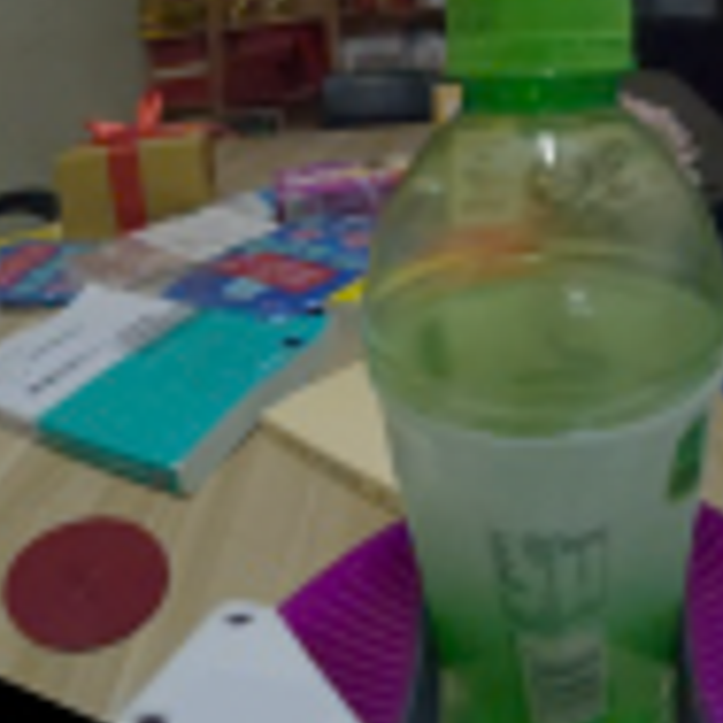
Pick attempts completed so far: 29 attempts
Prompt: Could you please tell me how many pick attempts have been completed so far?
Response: 29 attempts.

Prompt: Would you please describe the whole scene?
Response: A clear bottle with a green cap and green-tinted liquid stands close to the camera, with purple ridged pieces on either side of it. Behind it, a light wooden table holds a dark red disc, a teal and white book-like item, some colourful packaging and a box tied with a red ribbon. Shelves can be seen blurred in the background.

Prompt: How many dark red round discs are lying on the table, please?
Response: Just one.

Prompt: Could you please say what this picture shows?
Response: It shows a close view of a green-capped plastic bottle in front of a wooden table with books or booklets, a gift box and other items on it.

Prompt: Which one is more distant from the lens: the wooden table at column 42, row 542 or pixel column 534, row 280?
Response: The wooden table at column 42, row 542.

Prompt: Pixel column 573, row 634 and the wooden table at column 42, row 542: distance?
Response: About 29.4 centimetres.

